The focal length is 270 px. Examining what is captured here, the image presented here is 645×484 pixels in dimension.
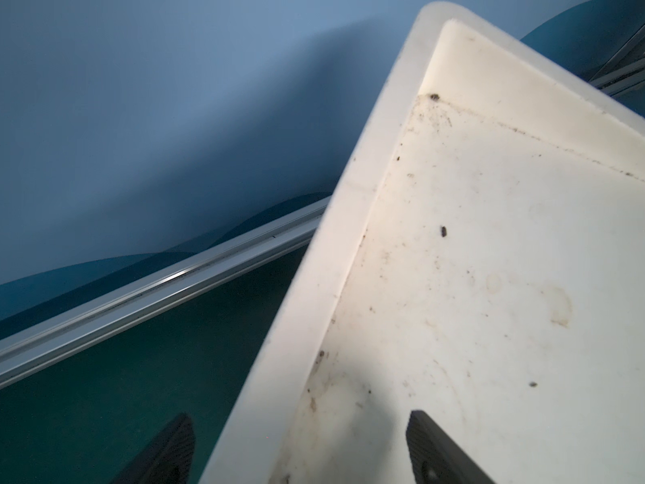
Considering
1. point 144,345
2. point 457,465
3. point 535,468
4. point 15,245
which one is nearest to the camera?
point 457,465

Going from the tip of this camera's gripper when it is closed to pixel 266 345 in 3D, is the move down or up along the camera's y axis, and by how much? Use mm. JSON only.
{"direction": "up", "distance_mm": 27}

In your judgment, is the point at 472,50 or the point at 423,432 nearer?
the point at 423,432

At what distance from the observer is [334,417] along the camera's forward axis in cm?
9.8

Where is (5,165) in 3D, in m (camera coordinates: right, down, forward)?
(-0.199, -0.045, 0.157)

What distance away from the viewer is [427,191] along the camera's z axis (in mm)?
142

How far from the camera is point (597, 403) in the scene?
0.12 meters

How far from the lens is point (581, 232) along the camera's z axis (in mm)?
152

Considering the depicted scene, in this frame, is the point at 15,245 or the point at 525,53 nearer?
the point at 525,53

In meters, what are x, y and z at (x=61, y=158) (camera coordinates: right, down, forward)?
(-0.177, -0.053, 0.173)

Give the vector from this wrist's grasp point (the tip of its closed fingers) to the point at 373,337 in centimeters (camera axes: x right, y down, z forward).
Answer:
(2.8, -1.8, 1.9)

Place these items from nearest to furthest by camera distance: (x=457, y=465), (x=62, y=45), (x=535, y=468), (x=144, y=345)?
(x=457, y=465) < (x=535, y=468) < (x=62, y=45) < (x=144, y=345)

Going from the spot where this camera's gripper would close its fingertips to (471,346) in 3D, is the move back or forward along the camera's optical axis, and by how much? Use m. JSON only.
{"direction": "forward", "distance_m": 0.026}

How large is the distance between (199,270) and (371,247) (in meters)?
0.24

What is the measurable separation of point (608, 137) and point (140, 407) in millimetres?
437

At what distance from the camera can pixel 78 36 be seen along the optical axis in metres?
0.14

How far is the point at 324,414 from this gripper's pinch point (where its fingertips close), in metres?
0.01

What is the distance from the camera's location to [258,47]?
19.4cm

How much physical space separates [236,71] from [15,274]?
25.2cm

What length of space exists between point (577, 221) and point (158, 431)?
0.39 meters

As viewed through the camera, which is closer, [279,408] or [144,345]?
[279,408]

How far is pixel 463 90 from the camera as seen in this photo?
160 mm

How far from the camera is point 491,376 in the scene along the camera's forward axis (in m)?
0.12

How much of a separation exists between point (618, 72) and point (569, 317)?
71.1 cm

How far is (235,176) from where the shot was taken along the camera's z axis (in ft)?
0.92

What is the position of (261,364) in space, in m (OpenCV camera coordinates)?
(-0.018, 0.033, 0.075)

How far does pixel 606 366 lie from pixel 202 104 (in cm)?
27.3
